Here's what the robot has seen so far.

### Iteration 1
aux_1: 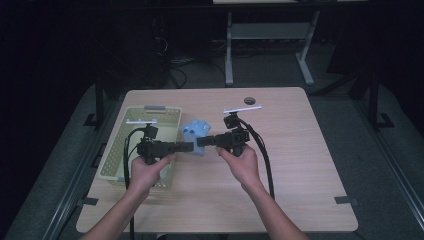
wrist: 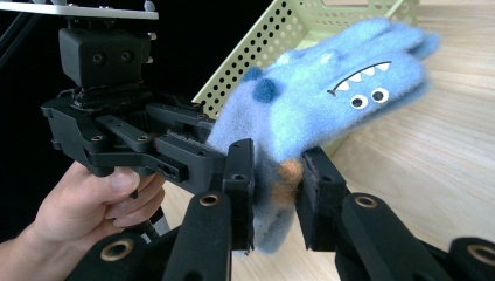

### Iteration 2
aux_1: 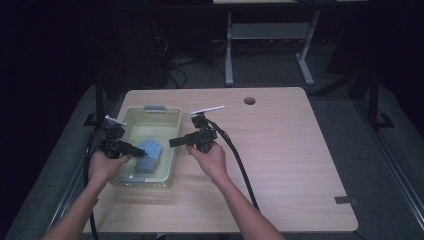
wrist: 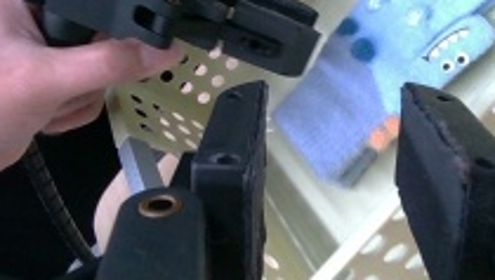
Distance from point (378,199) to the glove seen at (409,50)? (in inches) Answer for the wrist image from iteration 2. 2.9 in
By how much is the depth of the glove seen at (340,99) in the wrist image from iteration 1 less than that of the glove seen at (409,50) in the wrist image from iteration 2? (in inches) 5.9 in
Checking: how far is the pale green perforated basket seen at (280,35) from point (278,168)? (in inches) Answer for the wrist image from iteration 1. 14.4 in
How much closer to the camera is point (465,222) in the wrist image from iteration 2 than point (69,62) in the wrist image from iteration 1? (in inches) 3.4 in
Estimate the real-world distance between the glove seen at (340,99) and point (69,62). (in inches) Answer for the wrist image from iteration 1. 6.6 in
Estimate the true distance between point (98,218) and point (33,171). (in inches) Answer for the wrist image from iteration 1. 37.0 in
